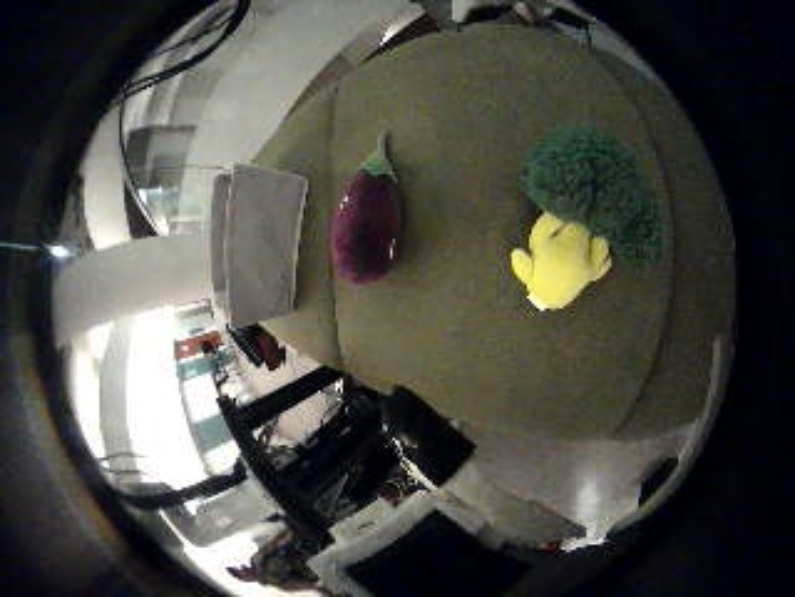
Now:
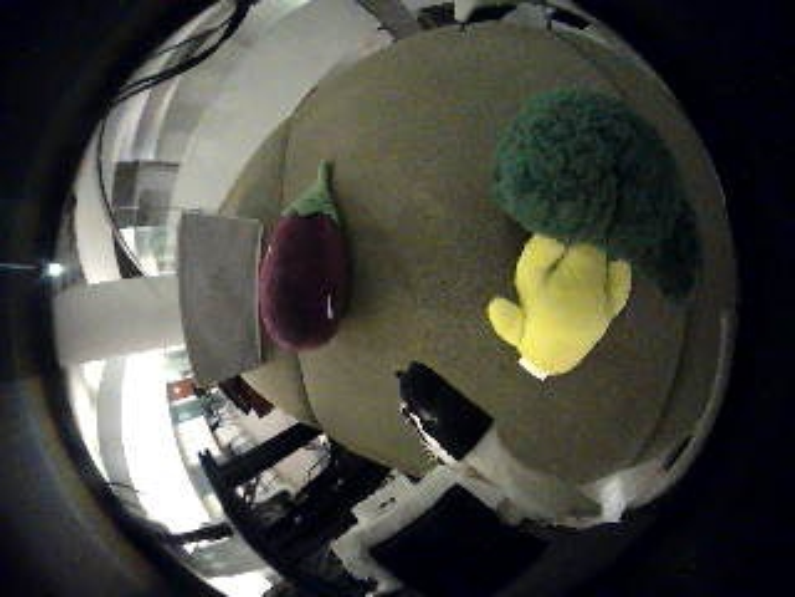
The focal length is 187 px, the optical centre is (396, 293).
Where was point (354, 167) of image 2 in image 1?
[406, 140]
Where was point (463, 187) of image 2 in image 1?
[497, 170]
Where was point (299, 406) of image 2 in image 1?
[328, 347]
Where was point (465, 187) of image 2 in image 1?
[499, 170]
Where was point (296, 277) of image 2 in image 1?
[371, 221]
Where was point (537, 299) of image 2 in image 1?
[543, 254]
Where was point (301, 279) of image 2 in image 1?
[375, 223]
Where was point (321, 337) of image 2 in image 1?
[380, 271]
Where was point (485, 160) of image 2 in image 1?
[516, 152]
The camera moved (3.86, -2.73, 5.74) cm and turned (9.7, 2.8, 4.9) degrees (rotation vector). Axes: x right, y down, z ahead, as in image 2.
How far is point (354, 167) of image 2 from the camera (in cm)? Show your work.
In image 1: (406, 140)
Lens distortion: too large to triangulate
Estimated depth ≈ 20.5 cm
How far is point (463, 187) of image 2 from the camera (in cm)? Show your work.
In image 1: (497, 170)
Lens distortion: too large to triangulate
Estimated depth ≈ 15.1 cm
